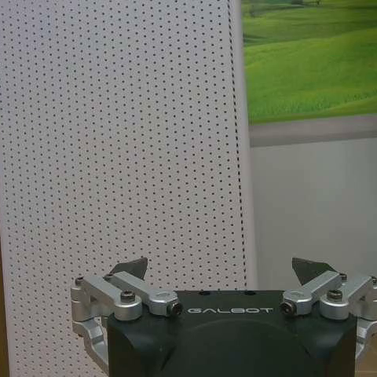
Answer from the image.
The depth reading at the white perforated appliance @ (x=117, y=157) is 637 mm.
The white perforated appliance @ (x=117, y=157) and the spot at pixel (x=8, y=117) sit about 254 mm from each other.
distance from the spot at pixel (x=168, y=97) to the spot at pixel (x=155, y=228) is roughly 264 mm
